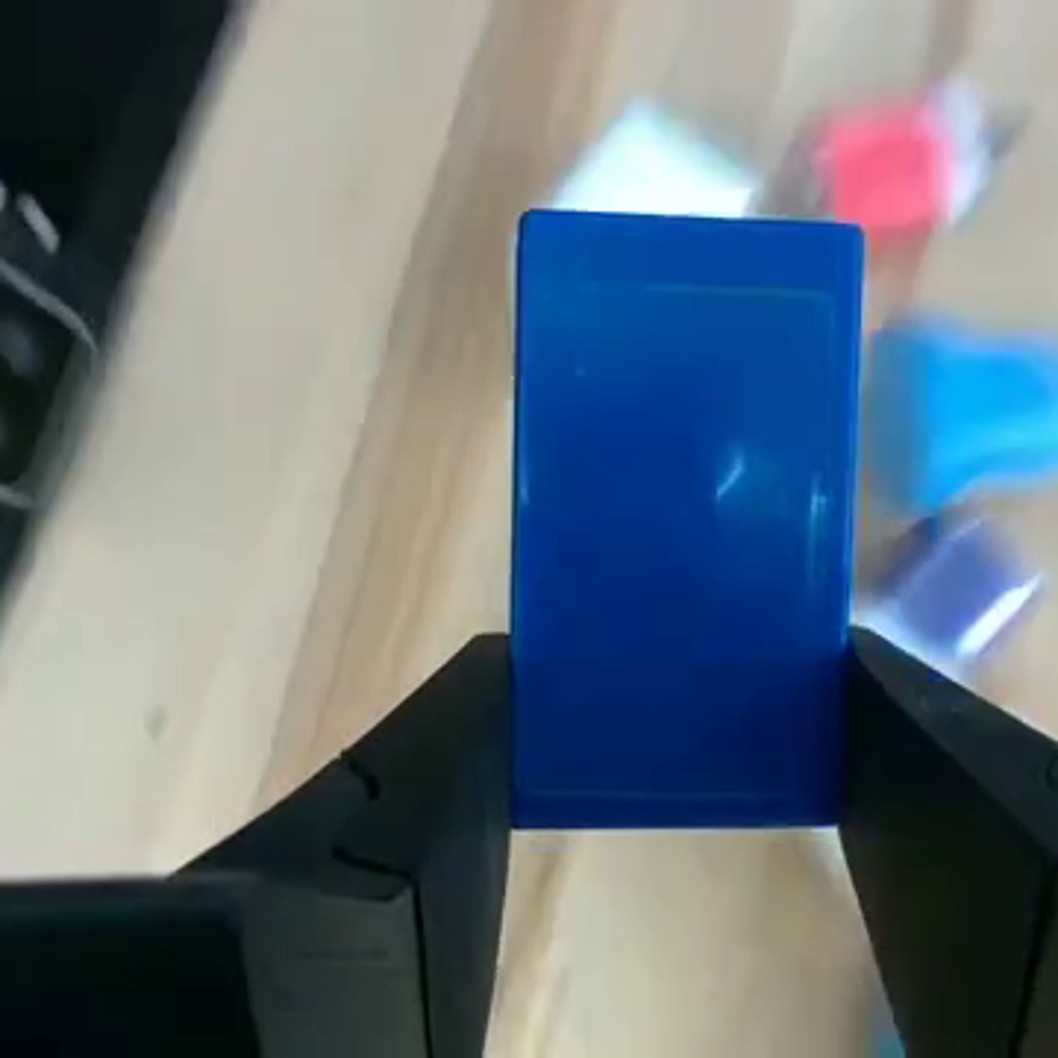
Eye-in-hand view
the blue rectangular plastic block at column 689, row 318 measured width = 4 cm
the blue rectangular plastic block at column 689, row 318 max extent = 6 cm
